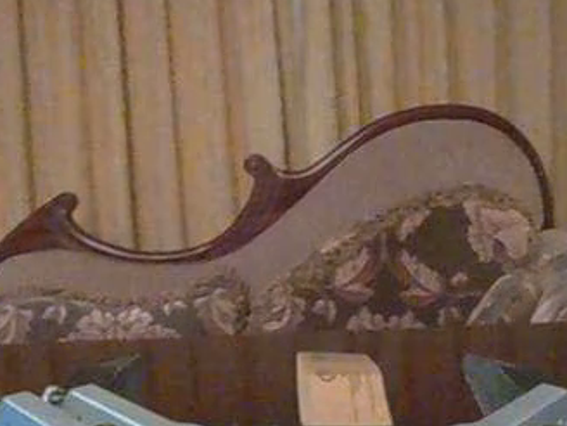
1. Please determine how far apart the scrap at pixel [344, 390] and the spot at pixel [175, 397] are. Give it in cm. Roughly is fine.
about 18 centimetres
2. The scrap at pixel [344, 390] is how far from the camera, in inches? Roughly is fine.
about 19 inches
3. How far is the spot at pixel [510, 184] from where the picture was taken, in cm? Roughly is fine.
about 184 centimetres
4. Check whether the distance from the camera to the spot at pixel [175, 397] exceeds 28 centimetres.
yes
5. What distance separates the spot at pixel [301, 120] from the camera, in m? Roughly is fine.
about 2.40 metres
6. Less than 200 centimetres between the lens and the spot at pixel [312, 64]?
no
